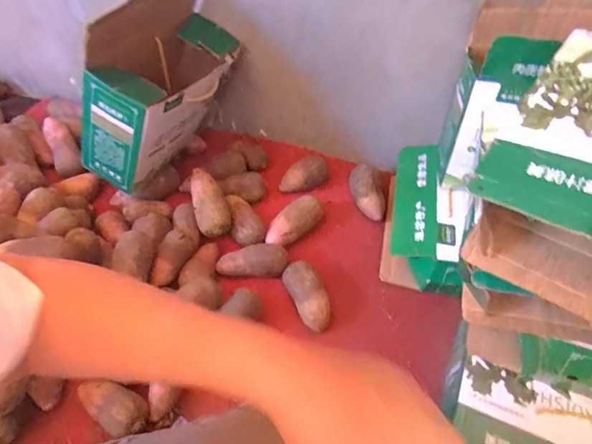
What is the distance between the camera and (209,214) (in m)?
0.918

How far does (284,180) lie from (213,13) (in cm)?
40.5

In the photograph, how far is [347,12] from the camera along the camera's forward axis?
34.06 inches

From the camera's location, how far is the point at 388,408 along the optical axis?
9.31 inches

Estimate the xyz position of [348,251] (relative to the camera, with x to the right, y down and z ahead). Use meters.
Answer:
(0.120, 0.066, 0.981)

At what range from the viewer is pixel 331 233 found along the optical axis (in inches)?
39.88

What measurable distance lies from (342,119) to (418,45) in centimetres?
23.9

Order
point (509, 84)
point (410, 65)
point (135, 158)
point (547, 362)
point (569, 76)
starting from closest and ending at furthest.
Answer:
point (569, 76) → point (547, 362) → point (509, 84) → point (135, 158) → point (410, 65)

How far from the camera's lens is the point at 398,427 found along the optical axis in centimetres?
23.2

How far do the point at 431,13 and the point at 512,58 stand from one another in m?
0.241

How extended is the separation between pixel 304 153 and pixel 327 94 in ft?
0.578

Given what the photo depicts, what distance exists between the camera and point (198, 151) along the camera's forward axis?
1.087 m

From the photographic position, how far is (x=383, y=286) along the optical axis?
37.00 inches

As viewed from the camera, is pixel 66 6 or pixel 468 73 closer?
pixel 468 73

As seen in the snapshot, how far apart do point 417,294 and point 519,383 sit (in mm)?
284

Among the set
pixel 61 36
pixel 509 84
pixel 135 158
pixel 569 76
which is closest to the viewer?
pixel 569 76

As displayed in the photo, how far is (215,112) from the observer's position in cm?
112.4

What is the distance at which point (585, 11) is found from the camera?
752 mm

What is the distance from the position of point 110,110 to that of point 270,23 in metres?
0.395

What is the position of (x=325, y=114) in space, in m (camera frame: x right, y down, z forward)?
(0.073, -0.262, 1.050)

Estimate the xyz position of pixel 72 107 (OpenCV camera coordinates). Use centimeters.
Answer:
(-64.1, -32.7, 123.1)

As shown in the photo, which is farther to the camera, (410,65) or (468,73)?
(410,65)

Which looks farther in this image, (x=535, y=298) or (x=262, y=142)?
(x=262, y=142)
